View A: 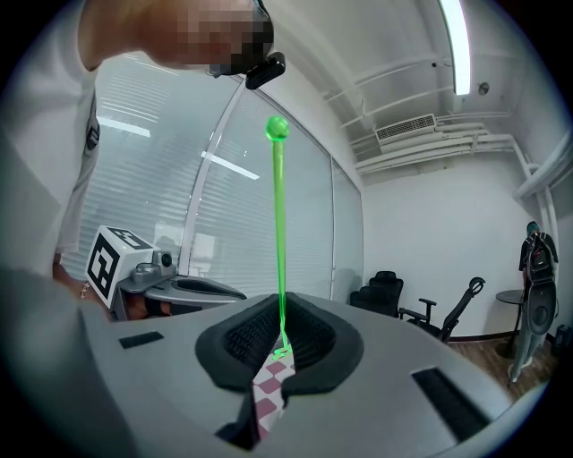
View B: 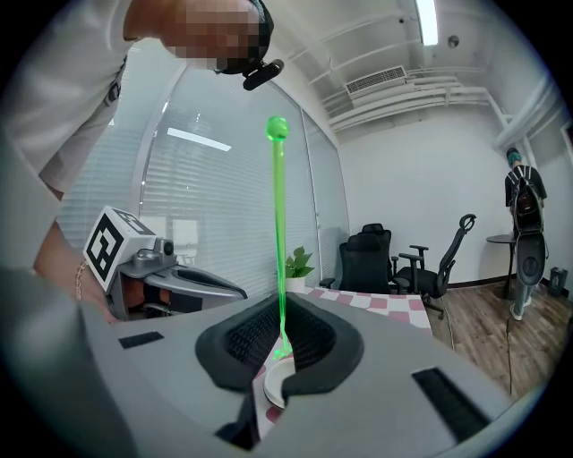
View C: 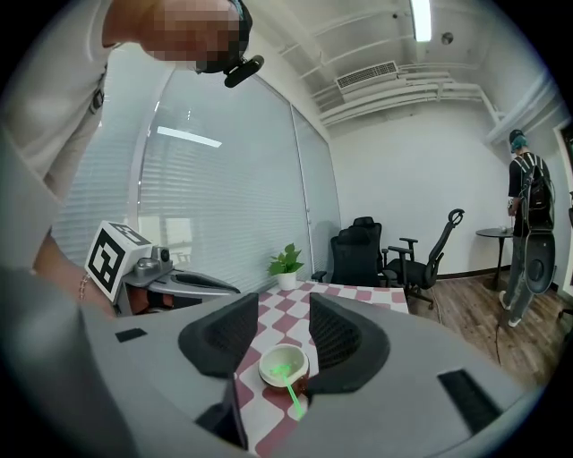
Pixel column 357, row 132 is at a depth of 73.3 inches.
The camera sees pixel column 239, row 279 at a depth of 23.8 inches.
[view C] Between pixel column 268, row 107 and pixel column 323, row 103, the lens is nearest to pixel column 268, row 107.
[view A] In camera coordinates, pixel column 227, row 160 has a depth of 21.9 inches.
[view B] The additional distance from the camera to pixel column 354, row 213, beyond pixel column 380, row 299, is 62.6 inches.
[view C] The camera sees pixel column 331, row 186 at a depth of 70.4 inches.
